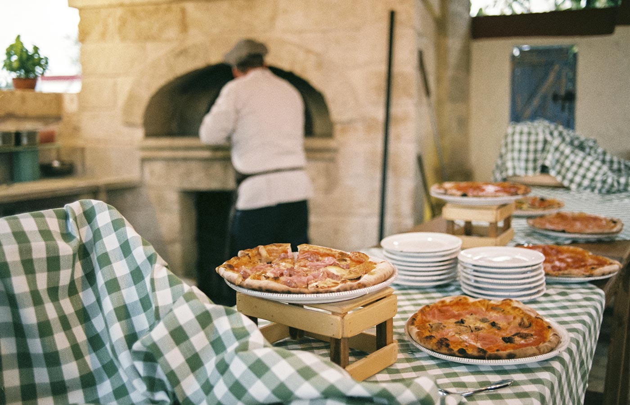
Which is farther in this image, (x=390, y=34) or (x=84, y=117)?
(x=84, y=117)

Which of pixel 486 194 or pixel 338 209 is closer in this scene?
pixel 486 194

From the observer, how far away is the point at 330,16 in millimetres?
3873

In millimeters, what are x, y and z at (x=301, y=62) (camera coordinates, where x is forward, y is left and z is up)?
(3959, 93, 979)

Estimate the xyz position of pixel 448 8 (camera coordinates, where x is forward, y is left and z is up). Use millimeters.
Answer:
(4855, -1143, 1659)

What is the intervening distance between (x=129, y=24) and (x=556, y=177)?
10.6ft

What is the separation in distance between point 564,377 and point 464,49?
443 centimetres

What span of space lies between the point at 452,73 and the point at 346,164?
5.46 ft

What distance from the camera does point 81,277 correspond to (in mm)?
1008

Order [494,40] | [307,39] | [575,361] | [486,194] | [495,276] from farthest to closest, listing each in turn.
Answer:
[494,40], [307,39], [486,194], [495,276], [575,361]

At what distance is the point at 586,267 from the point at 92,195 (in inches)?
130

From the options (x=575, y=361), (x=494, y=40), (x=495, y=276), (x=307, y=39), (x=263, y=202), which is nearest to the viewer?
(x=575, y=361)

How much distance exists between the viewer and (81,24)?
436 centimetres

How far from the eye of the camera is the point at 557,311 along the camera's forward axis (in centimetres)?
140

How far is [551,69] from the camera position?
16.3 ft

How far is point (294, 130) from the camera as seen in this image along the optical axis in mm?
3324

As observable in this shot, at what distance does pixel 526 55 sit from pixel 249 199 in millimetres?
3169

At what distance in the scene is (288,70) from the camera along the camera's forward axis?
3.99 m

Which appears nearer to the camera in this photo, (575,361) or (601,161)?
(575,361)

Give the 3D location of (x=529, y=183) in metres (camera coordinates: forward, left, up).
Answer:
(3.72, -1.41, 0.13)

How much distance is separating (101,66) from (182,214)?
1296 millimetres

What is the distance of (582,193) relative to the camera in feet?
11.0

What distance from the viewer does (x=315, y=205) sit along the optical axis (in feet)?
13.4
